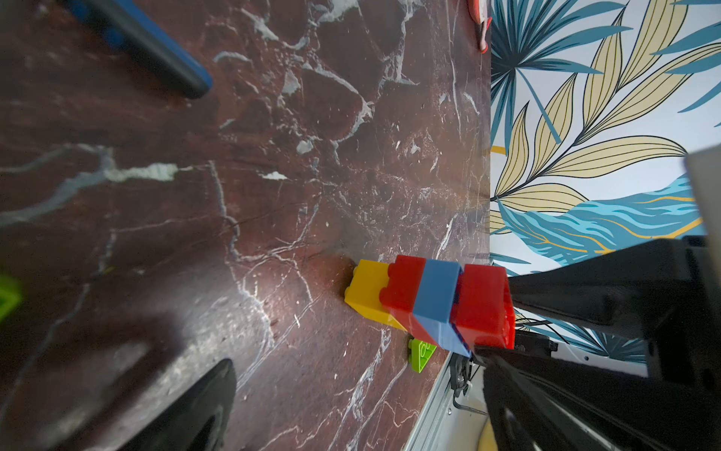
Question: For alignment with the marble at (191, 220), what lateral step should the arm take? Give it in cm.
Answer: 6.9 cm to the left, roughly.

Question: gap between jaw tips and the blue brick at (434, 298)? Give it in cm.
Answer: I'd put it at 5.5 cm.

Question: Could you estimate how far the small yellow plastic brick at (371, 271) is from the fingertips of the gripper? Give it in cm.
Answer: I estimate 8.2 cm.

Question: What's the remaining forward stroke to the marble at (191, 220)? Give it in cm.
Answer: I'd say 3.1 cm.

